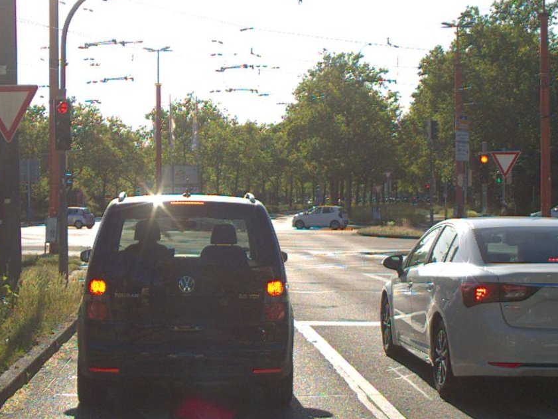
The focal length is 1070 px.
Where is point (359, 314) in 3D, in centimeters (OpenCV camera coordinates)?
(119, 149, 1616)

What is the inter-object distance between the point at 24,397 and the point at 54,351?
239cm

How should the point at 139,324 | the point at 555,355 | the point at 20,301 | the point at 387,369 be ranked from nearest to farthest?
the point at 139,324 < the point at 555,355 < the point at 387,369 < the point at 20,301

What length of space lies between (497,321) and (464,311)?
0.43 metres

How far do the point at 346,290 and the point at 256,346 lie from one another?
13.4 m

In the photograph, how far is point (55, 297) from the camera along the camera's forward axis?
546 inches

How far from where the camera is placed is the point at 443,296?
9304 mm

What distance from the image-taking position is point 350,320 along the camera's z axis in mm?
15204

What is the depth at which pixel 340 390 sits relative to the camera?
9234mm

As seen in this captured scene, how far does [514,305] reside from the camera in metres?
8.39

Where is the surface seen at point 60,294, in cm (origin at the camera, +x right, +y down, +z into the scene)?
(-301, 112, 1461)

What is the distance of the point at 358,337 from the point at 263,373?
17.7 feet

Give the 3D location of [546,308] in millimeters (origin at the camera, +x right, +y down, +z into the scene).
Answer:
(2038, 720, 8389)

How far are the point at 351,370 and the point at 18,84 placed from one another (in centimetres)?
647

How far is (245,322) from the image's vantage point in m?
7.97

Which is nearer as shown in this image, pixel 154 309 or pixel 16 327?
pixel 154 309

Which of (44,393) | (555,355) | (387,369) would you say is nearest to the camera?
(555,355)

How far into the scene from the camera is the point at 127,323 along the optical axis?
7924mm

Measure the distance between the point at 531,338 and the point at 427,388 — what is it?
143cm

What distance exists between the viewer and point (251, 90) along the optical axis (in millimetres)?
36451

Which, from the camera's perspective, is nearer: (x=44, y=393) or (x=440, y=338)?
(x=44, y=393)

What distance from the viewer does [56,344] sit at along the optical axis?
11.2 meters

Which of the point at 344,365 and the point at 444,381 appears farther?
the point at 344,365
